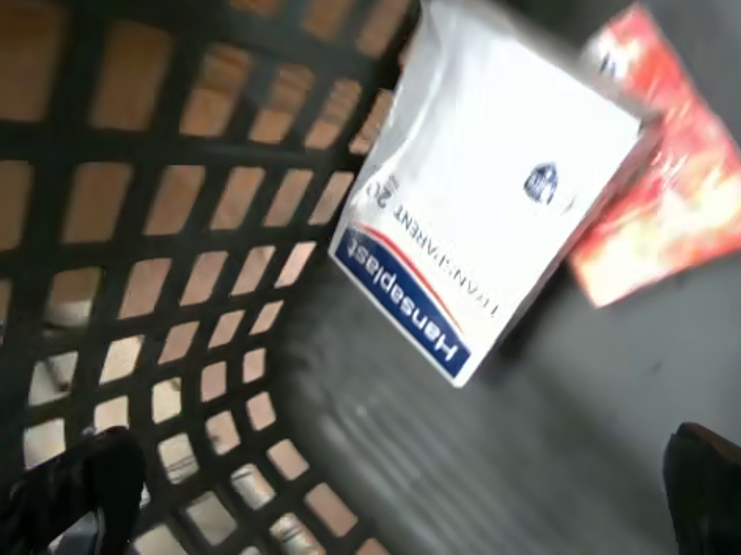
Prompt: Which direction, left or right, aligns the end effector with the white Hansaplast box seen at (493,211)?
Response: Looks like right.

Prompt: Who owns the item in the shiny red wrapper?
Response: The photo doesn't show who owns it, so I can't tell.

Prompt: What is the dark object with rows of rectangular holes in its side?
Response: A plastic basket

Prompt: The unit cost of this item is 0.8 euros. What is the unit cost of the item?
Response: 0.8 euros

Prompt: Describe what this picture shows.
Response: A white Hansaplast box and a shiny red packet lie in a dark plastic basket, with dark gripper tips at the lower edges of the view.

